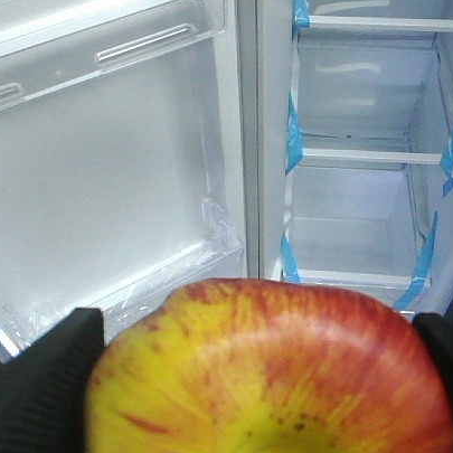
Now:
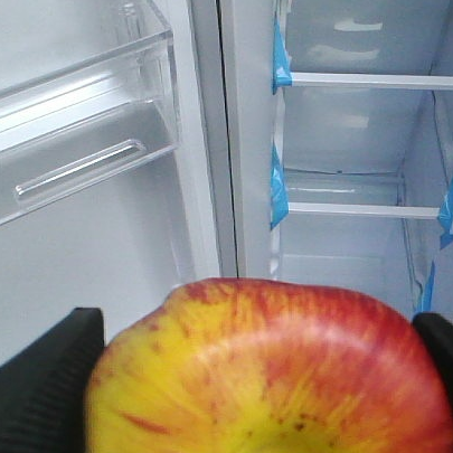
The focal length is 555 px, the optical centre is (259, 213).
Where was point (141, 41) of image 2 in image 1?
out of view
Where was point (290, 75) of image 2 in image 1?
[308, 18]
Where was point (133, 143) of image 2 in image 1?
[185, 29]
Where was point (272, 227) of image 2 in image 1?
[287, 172]
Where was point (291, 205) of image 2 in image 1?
[305, 150]
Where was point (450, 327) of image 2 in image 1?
on the gripper
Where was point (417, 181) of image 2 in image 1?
[422, 140]
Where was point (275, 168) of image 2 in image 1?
[291, 116]
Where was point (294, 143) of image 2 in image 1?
[306, 106]
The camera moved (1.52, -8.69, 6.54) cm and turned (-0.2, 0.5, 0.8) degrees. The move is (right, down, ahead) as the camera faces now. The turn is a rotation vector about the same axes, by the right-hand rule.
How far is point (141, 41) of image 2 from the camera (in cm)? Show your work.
Same point in image 1: out of view, so can't triangulate
Depth by eye ~ 27.9 cm
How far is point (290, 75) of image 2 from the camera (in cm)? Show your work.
Same point in image 1: (308, 18)
Lens distortion: small
With the camera's turn undone = (308, 18) rotated by (0.2, -0.5, -0.8) degrees = (300, 15)
Disparity in y = 15 - 75 = -60 px
Pixels from centre = 15 - 213 = -198 px
Depth = (focal length * move down - pixels from centre * move ahead) / disparity = (555 * (-8.69) - (-198) * 6.54) / (-60) = (-4822.95 - (-1294.92)) / (-60) = -3528.03 / (-60) = 58.8 cm
